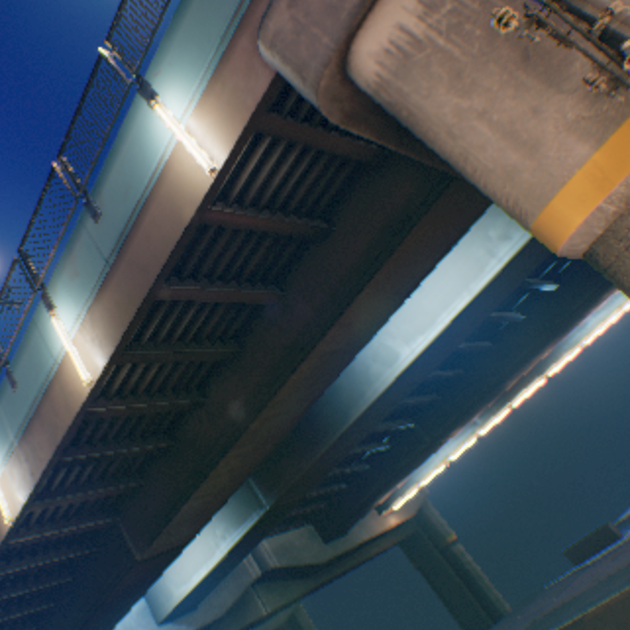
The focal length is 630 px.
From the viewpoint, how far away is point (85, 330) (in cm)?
1177

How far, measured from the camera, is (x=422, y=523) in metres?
42.0

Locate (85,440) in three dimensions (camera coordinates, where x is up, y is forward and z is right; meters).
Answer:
(-2.83, 13.58, -5.23)

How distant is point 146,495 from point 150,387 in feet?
13.8

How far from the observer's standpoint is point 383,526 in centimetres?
3772

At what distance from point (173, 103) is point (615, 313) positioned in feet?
88.0

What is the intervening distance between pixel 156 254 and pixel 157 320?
6.15 feet

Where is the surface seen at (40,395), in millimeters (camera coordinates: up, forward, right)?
(-1754, 12927, -6023)

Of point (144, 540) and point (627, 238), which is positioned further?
point (144, 540)

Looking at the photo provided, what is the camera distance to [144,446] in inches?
584

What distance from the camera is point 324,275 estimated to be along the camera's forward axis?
1257cm

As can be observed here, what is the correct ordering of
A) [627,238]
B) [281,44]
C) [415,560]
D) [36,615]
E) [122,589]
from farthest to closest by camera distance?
[415,560]
[36,615]
[122,589]
[281,44]
[627,238]

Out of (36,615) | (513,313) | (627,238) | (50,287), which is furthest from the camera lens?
(513,313)

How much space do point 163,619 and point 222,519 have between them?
6.25m

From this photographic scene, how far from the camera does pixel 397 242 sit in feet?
38.1

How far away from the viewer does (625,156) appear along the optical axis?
5586 millimetres

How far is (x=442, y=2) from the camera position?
21.0 ft

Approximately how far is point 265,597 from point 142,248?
25.2m

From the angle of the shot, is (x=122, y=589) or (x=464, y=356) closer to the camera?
(x=122, y=589)

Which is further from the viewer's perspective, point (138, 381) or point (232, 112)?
point (138, 381)

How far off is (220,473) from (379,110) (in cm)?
1034

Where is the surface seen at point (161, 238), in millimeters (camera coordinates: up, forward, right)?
(1297, 10256, -2621)

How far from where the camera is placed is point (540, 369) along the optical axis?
32.5m
